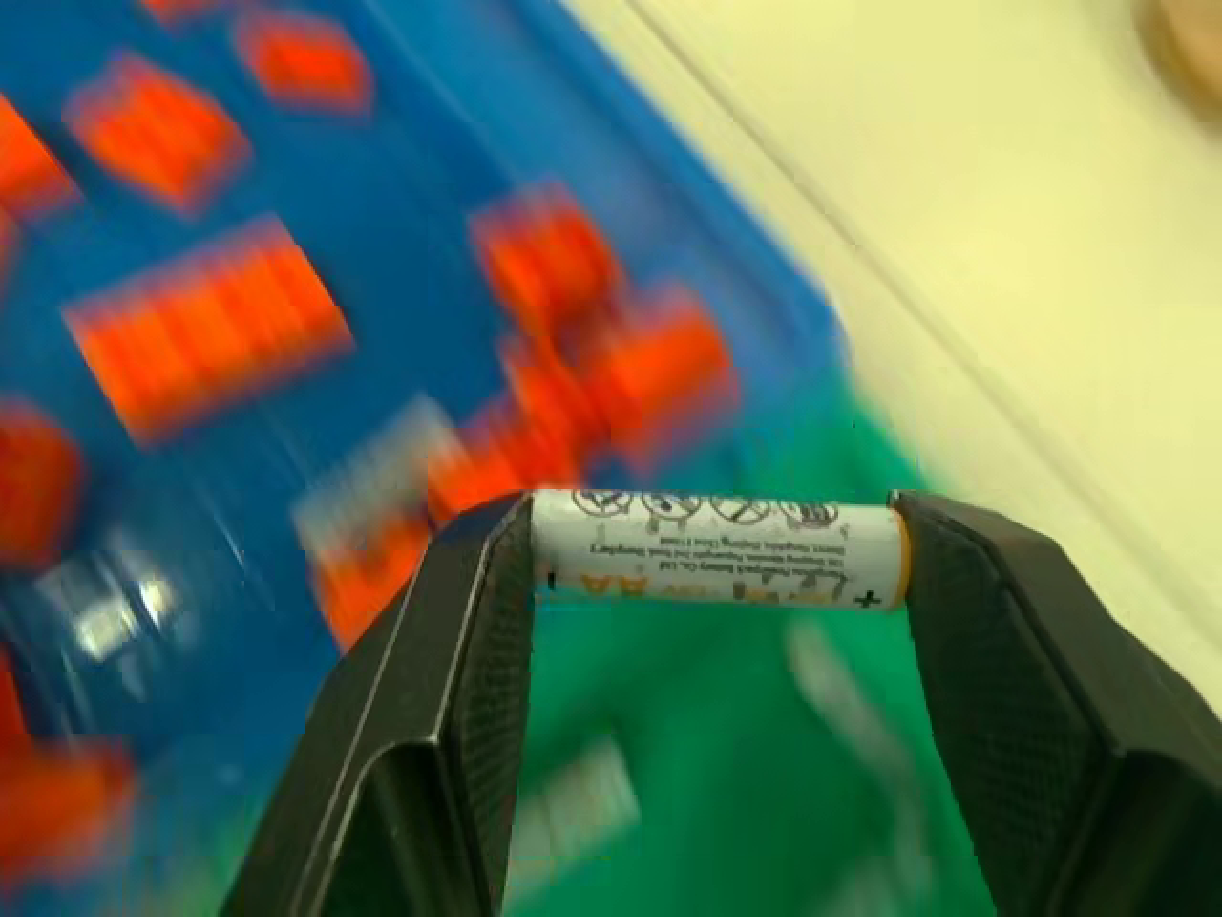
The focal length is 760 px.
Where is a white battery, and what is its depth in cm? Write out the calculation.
Location: (604, 543)
Endpoints: (533, 542), (909, 557)
Span in pixels = sqrt((909 - 533)**2 + (557 - 542)**2) = 376 px
Actual span ~ 4.7 cm
Distance = focal length * actual span / span in pixels = 760 * 4.7 / 376 = 9.5 cm
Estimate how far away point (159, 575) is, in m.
0.178
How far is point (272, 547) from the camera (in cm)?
18.4
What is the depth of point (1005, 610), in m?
0.068
